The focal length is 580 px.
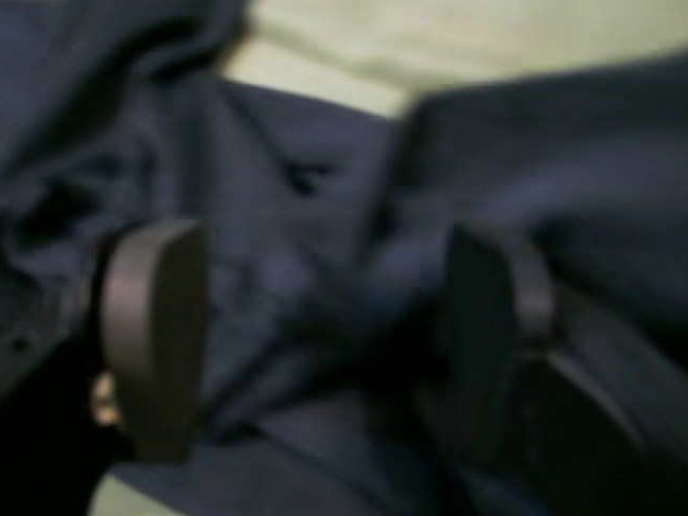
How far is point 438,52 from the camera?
17.2 centimetres

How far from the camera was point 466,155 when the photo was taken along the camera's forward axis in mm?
148

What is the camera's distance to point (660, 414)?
2.46 inches

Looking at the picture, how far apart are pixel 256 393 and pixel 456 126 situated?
85 millimetres

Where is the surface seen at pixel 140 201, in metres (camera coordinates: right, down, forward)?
(-0.059, -0.016, 0.168)

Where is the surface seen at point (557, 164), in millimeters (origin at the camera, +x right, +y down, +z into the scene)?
(50, -22, 140)

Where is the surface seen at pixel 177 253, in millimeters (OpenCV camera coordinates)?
(-26, -1, 89)

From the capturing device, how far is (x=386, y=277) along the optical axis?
0.141 m

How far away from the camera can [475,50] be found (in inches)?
6.64

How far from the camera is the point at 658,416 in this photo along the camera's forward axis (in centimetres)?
6.3

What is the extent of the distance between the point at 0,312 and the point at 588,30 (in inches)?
7.39

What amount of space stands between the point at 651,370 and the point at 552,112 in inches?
3.52

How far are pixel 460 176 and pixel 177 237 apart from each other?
0.082 metres

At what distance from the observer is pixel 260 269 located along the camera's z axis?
0.488ft

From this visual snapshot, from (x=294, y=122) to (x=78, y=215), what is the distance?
0.236 feet

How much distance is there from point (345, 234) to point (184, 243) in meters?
0.060

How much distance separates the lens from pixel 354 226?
14.7 centimetres

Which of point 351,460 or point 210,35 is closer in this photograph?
point 351,460

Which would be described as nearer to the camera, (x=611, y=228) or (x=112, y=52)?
(x=611, y=228)

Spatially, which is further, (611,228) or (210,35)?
(210,35)

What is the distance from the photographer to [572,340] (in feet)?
0.251
